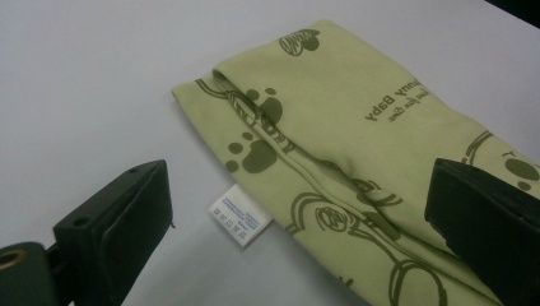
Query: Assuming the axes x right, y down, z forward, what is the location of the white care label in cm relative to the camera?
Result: -1.6, 2.9, 13.7
